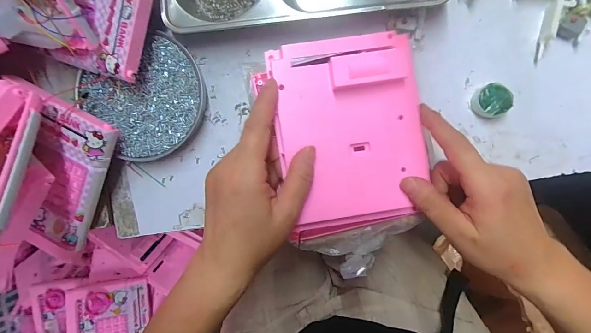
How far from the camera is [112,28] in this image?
11.59 inches

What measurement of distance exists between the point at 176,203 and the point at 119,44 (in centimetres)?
17.2

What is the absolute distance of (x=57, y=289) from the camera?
73.9cm

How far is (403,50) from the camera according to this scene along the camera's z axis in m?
0.267

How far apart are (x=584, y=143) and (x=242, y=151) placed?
34.0 centimetres

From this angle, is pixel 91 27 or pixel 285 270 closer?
pixel 91 27

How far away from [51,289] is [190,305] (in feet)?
2.313

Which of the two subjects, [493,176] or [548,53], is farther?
[548,53]

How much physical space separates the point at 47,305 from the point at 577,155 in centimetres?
102.3

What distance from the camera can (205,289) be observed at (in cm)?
24.9

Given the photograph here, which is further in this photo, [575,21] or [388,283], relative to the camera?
[388,283]

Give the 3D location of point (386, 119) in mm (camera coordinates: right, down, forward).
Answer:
(77, -40, 267)

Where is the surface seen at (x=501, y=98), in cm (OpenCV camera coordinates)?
(20.1, -6.6, 30.8)

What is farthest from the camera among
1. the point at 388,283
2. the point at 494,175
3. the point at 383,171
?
the point at 388,283

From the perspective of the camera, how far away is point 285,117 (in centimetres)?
26.3

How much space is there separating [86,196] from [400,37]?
1.098 feet

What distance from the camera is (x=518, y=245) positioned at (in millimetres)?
232

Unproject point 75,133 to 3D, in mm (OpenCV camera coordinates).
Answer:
(-214, -33, 307)

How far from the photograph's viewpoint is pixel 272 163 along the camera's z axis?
27.9cm

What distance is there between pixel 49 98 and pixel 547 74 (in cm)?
50.1

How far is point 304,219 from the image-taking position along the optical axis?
0.265 m

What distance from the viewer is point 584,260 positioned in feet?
2.153

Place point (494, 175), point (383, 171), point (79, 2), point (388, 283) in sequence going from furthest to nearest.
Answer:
point (388, 283), point (79, 2), point (383, 171), point (494, 175)
